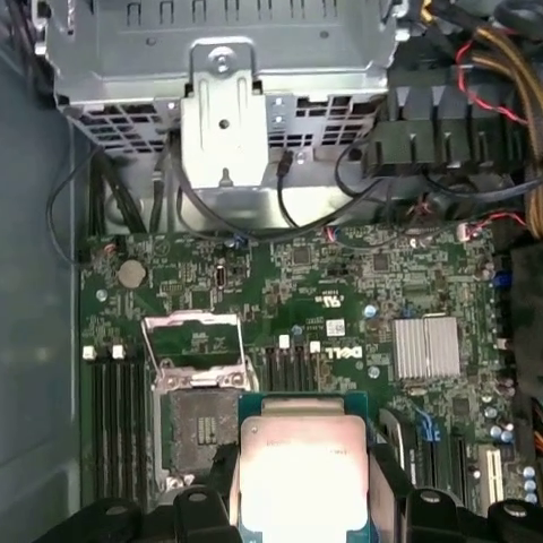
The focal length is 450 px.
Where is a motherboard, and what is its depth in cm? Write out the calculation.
Location: (367, 311)
Endpoints: (80, 369), (506, 369)
Size in pixels = 506 - 80 = 426 px
Real size ≈ 30.6 cm
Depth = focal length * real size / size in pixels = 450 * 30.6 / 426 = 32.3 cm
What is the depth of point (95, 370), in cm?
31.7
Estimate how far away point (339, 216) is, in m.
0.32
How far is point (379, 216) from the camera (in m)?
0.34
